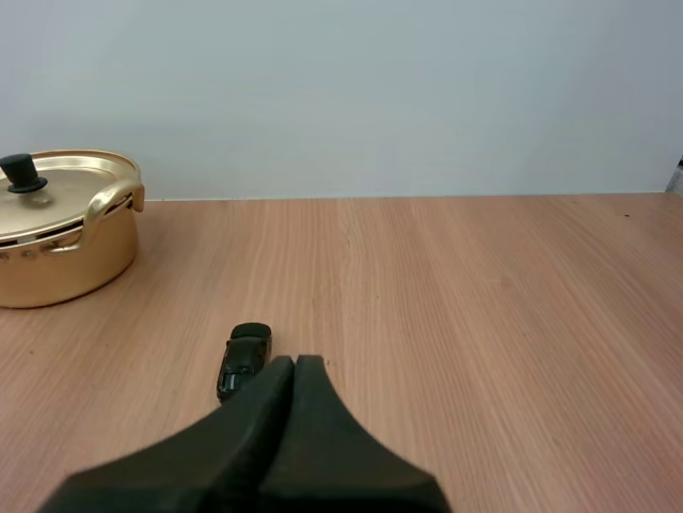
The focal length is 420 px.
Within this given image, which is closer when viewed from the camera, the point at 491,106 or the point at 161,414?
the point at 161,414

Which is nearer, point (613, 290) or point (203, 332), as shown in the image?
point (203, 332)

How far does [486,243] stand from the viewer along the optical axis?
0.404m

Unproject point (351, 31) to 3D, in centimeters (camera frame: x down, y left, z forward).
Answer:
(-21.6, -0.7, 38.8)

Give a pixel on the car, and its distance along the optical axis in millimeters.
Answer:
(243, 359), 260 millimeters

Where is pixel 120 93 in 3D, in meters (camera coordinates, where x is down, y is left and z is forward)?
(-0.169, 0.226, 0.413)

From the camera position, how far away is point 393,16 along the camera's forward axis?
0.382 metres

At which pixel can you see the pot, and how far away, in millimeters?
(60, 228), 289 millimeters

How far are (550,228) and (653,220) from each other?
0.121 metres

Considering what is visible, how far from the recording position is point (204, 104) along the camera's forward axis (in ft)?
1.387

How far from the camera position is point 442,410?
0.252m

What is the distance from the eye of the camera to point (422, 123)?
44.2 cm

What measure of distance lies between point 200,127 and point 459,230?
0.292 metres

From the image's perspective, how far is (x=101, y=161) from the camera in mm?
370

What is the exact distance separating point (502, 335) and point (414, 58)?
0.906ft

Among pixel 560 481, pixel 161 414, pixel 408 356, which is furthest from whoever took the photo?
pixel 408 356

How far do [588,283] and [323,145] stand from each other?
29.1cm

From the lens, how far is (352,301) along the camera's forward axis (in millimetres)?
333

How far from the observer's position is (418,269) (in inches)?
14.50
